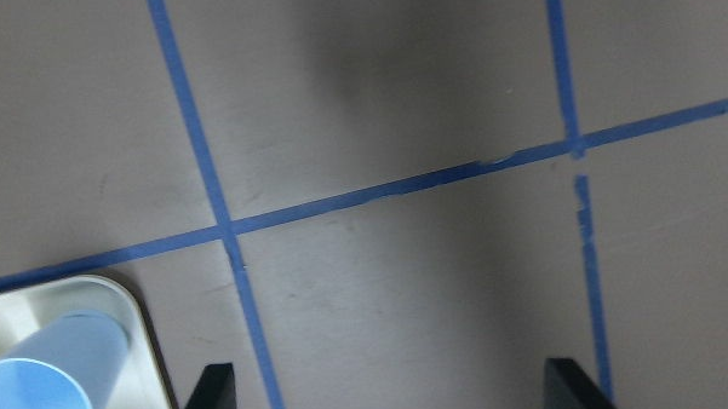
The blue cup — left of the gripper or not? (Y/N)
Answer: Y
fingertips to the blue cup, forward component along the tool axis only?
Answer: 6.8 inches
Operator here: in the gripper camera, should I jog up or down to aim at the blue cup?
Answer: down
